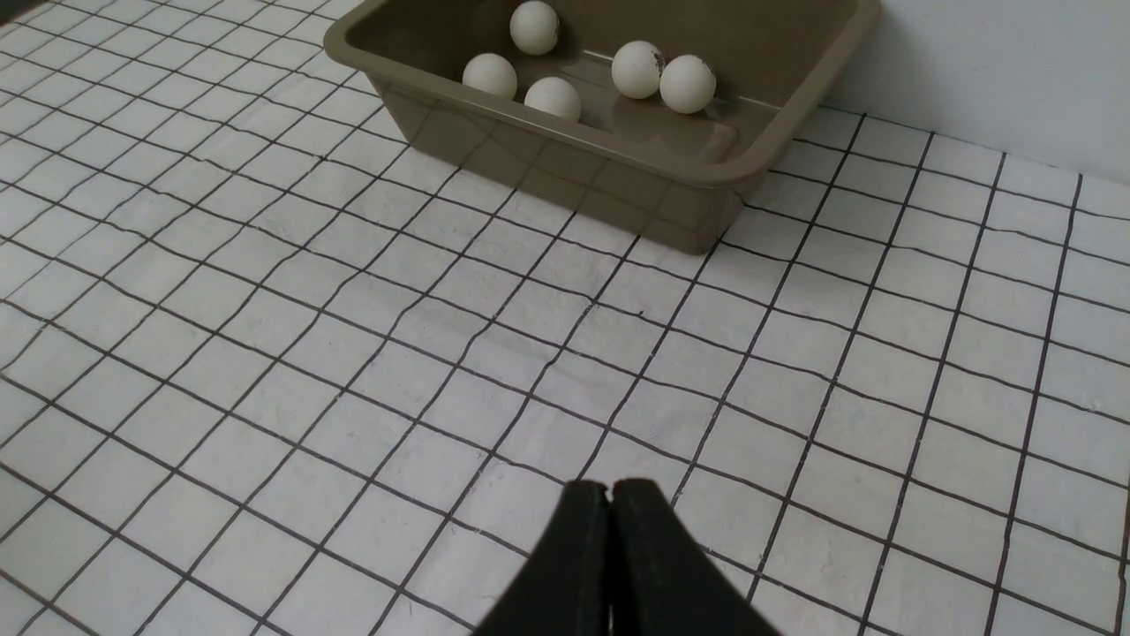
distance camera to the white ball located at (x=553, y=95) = 0.561 m
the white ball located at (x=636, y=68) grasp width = 0.038 m
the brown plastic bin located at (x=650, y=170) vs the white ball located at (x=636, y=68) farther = the white ball
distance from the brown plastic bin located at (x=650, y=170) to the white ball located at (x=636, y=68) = 0.193 m
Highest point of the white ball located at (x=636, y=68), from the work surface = 0.043 m
